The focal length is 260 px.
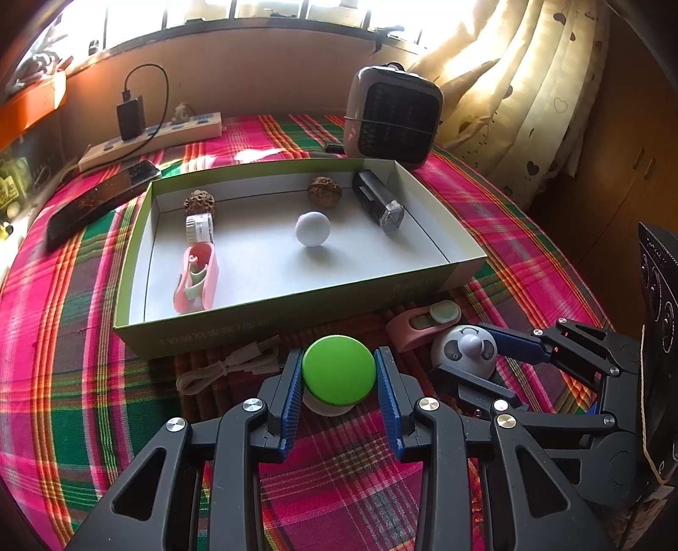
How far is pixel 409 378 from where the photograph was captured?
9.4cm

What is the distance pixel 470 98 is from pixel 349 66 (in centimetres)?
33.6

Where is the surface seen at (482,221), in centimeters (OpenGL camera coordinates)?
(18.0, 8.4, -28.5)

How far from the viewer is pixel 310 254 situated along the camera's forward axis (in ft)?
0.621

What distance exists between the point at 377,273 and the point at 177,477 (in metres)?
0.172

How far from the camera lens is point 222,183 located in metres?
0.199

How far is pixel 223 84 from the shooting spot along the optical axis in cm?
35.7

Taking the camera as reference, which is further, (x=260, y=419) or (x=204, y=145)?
(x=204, y=145)

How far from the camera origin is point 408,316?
0.145 metres

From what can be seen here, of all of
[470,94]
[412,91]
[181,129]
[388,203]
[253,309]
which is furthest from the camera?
[470,94]

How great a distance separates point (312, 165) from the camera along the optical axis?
0.725 feet

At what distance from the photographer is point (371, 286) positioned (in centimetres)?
14.0

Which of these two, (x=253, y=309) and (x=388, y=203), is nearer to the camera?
(x=253, y=309)

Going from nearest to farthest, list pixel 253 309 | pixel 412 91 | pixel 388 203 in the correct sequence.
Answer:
pixel 253 309 → pixel 388 203 → pixel 412 91

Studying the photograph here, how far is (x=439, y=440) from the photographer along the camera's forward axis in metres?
0.061

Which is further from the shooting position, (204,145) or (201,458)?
(204,145)

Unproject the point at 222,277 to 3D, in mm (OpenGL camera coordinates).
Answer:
(-78, 7, -162)

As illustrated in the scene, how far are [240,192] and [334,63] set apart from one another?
429 millimetres

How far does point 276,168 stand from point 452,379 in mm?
212

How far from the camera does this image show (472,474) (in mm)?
108

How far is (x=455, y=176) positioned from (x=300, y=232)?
1.026 ft

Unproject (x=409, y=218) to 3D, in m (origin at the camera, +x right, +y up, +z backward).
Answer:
(0.069, 0.068, -0.241)

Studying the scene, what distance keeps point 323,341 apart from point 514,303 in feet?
0.626
